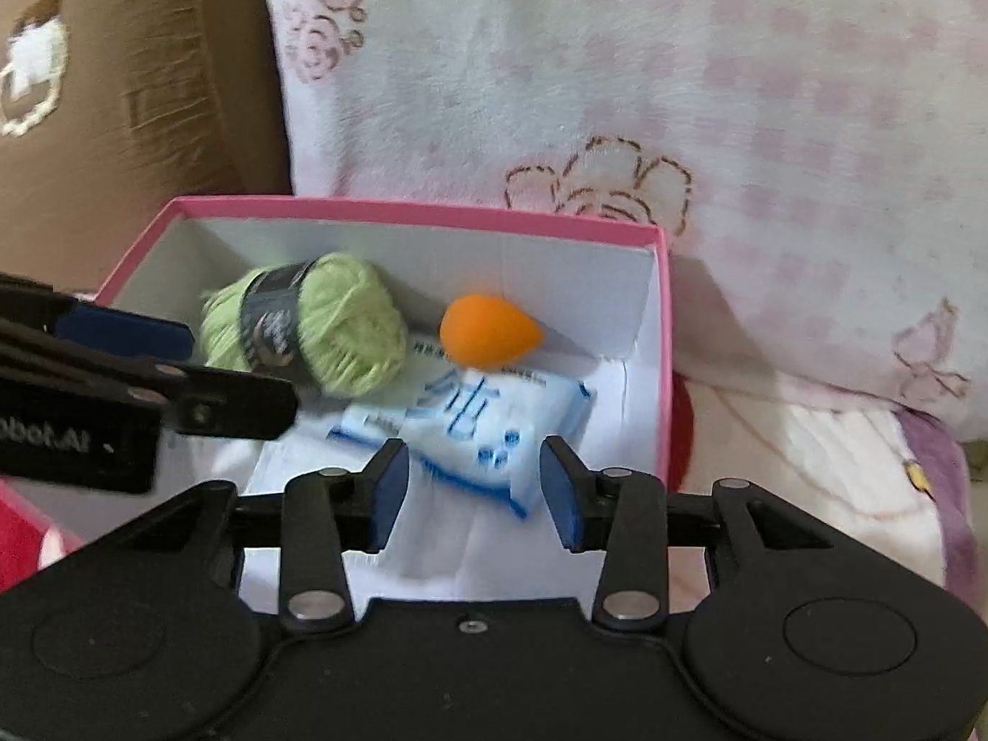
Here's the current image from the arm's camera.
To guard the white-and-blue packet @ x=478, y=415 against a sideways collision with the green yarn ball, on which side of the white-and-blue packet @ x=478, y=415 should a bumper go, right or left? left
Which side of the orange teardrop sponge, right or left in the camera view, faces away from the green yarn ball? right
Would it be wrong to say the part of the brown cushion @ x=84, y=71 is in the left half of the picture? no
